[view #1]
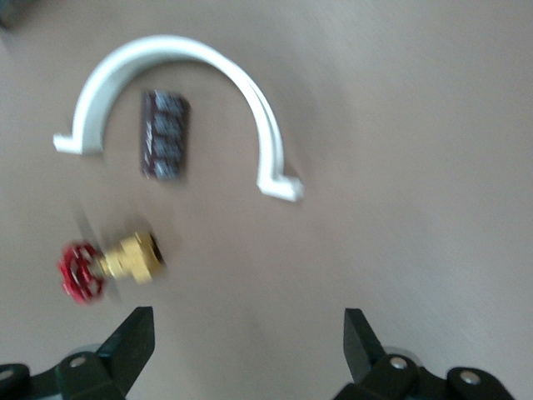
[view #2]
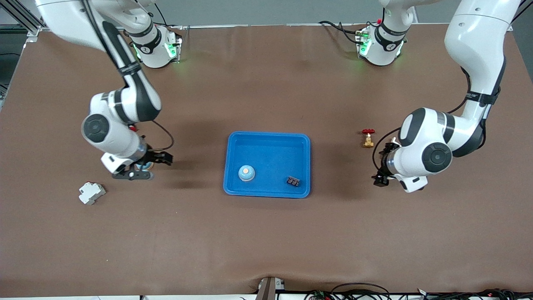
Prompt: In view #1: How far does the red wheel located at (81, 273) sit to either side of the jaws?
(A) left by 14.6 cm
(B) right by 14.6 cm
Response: (A)

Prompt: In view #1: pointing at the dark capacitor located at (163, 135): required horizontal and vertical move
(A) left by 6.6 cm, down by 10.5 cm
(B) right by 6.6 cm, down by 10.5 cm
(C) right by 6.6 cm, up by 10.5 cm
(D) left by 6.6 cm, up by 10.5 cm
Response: (D)

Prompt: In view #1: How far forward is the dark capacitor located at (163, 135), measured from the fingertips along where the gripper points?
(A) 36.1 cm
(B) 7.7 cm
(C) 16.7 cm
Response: (B)

